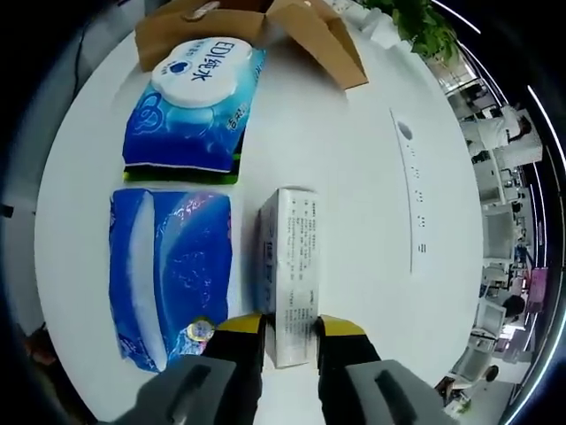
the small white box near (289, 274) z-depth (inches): 4.0
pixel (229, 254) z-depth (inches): 4.7
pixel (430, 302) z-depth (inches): 10.2
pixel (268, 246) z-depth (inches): 4.7
